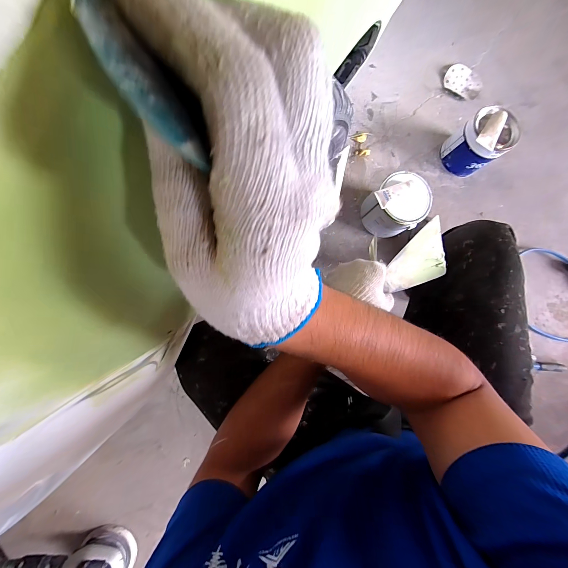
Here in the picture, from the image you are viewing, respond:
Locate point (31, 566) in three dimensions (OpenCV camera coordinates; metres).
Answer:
(-0.589, 0.658, 0.620)

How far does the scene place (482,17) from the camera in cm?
104.5

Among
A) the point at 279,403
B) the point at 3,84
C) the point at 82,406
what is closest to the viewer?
the point at 3,84

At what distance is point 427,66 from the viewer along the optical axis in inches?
38.82

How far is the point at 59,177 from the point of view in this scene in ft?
0.32

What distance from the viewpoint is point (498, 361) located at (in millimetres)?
379

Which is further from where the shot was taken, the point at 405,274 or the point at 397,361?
the point at 405,274

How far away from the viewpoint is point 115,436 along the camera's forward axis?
2.352 ft

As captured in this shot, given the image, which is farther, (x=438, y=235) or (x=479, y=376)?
(x=438, y=235)

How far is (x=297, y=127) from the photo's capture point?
90 mm

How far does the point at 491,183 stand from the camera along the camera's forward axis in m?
0.96

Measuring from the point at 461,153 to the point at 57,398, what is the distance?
111.9 cm

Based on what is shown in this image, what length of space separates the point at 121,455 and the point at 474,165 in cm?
136.2

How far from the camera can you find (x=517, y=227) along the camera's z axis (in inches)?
35.49

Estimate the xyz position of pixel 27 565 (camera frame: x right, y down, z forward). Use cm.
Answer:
(-59.6, 65.4, 61.8)

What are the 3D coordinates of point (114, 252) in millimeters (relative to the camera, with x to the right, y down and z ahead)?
(-87, -16, 136)

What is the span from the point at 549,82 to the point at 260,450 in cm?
152.6

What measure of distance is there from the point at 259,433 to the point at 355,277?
8.76 inches

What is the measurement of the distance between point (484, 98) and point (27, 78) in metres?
1.38

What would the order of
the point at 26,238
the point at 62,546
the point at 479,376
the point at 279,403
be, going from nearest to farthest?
the point at 26,238 → the point at 479,376 → the point at 279,403 → the point at 62,546

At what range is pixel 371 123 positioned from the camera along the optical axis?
916mm

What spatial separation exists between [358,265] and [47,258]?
311 mm

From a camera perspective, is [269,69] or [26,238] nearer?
[269,69]
